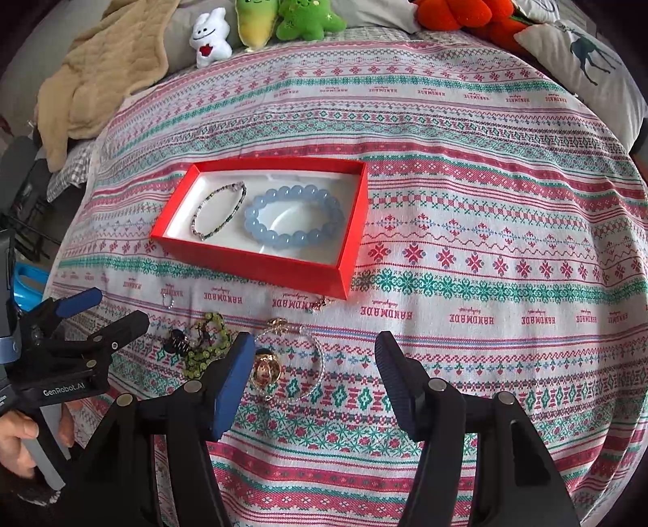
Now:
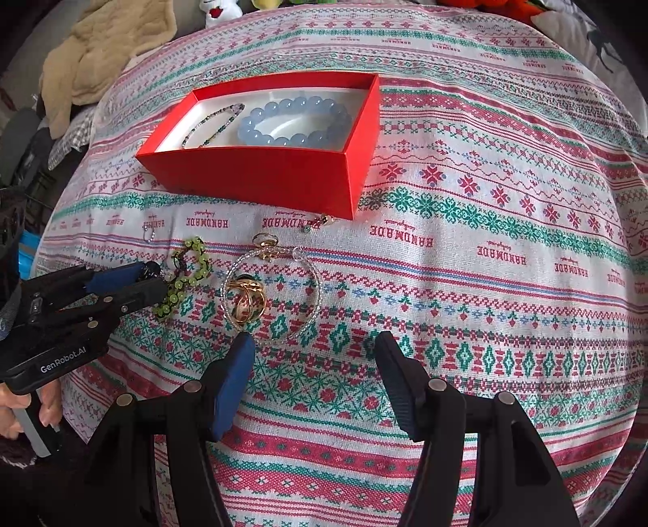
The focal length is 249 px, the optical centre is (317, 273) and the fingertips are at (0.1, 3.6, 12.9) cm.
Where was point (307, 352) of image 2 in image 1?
[316, 408]
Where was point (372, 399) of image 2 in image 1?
[365, 438]
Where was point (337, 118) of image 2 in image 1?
[331, 215]
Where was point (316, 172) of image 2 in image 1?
[315, 274]
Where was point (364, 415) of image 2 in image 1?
[359, 449]
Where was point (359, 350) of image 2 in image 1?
[355, 403]
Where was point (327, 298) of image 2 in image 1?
[328, 365]
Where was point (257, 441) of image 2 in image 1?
[283, 472]
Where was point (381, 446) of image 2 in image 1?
[374, 470]
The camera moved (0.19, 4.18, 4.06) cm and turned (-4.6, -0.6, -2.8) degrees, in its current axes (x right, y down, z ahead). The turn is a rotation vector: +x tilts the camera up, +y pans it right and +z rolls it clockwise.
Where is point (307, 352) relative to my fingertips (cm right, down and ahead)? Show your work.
In image 1: (316, 408)
Lens distortion: too large to triangulate
Estimated depth ≈ 13.4 cm
Right of the camera ≈ -0.5 cm
Down from the camera ≈ 4.4 cm
Offset = (right, down, depth) - fingertips = (-0.5, 4.4, 13.4) - (0.1, 3.6, 12.9) = (-0.6, 0.8, 0.5) cm
Between the fingers? yes
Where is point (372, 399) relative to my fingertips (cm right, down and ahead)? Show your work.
In image 1: (365, 438)
Lens distortion: too large to triangulate
Estimated depth ≈ 11.8 cm
Right of the camera ≈ 3.0 cm
Down from the camera ≈ 6.7 cm
Offset = (right, down, depth) - fingertips = (3.0, 6.7, 11.8) - (0.1, 3.6, 12.9) = (2.9, 3.1, -1.1) cm
Between the fingers? no
